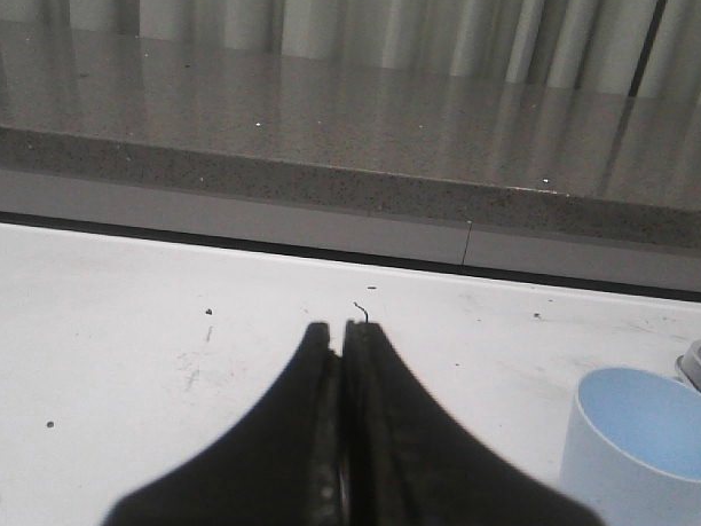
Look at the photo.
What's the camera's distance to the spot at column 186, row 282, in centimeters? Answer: Its depth is about 48.6cm.
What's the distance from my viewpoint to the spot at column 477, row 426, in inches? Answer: About 14.6in from the camera.
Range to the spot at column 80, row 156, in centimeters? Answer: I'd say 51.6cm.
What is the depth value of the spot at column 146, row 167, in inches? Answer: Roughly 20.4in.
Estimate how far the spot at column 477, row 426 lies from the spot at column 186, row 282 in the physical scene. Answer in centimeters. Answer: Somewhere around 26.7cm.
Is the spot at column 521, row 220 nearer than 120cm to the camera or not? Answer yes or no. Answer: yes
